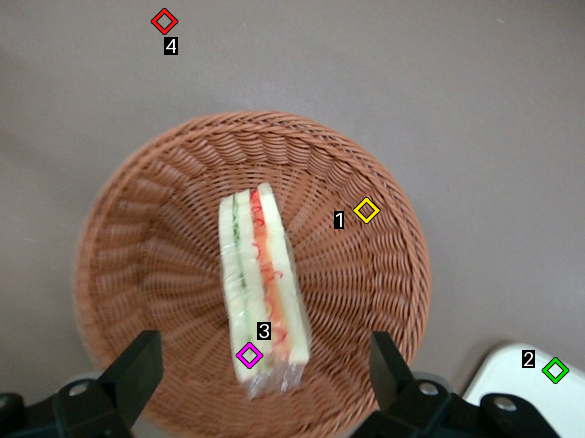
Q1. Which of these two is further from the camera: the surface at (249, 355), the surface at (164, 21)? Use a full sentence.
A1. In this photo, of the surface at (249, 355) and the surface at (164, 21), the more distant one is the surface at (164, 21).

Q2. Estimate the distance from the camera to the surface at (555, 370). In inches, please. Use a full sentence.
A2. From the lens, the surface at (555, 370) is about 14.4 inches away.

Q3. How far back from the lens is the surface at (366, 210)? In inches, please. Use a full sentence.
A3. The camera is separated from the surface at (366, 210) by 12.3 inches.

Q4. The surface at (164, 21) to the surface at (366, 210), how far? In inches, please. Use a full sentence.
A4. The distance separating the surface at (164, 21) and the surface at (366, 210) is roughly 9.8 inches.

